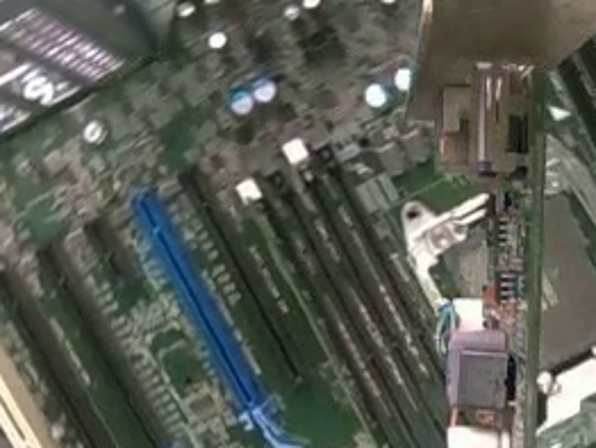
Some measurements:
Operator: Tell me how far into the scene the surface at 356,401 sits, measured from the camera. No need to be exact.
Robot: Looks like 13 inches.
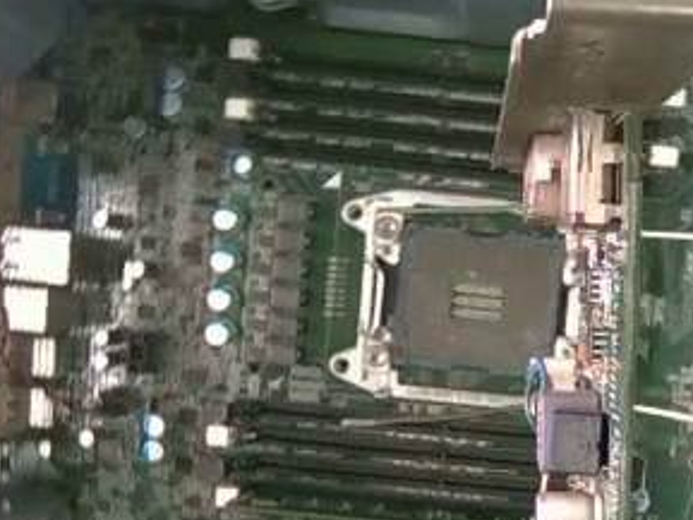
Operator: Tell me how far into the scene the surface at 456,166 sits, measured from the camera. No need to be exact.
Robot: Looks like 14 inches.
